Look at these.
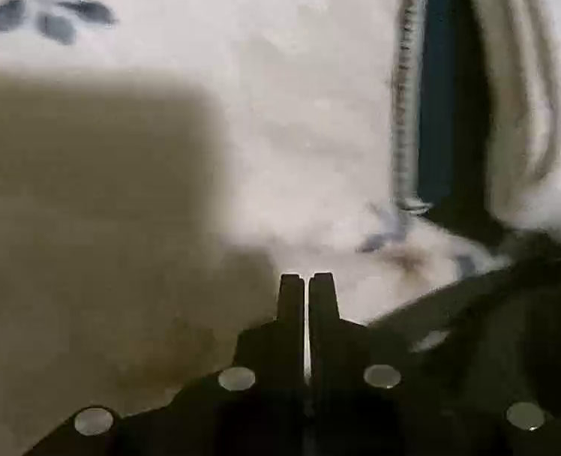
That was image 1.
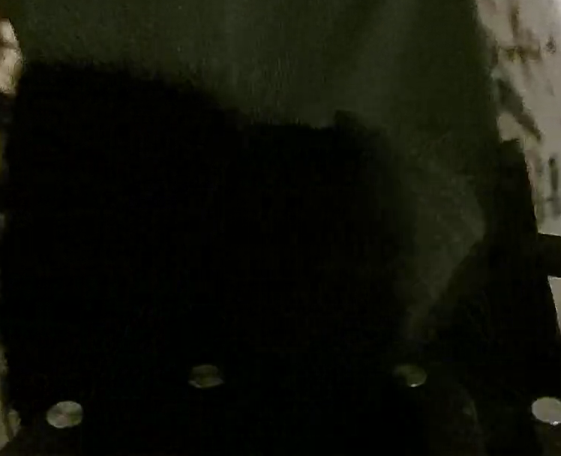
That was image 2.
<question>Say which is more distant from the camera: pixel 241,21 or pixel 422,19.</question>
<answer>pixel 422,19</answer>
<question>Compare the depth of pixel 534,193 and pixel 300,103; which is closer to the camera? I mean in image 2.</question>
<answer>pixel 300,103</answer>
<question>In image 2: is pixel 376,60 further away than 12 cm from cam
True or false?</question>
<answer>true</answer>
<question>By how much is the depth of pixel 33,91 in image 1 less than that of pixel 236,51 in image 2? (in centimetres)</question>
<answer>4.7</answer>
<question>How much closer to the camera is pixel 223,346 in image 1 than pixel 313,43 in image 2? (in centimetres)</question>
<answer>3.8</answer>
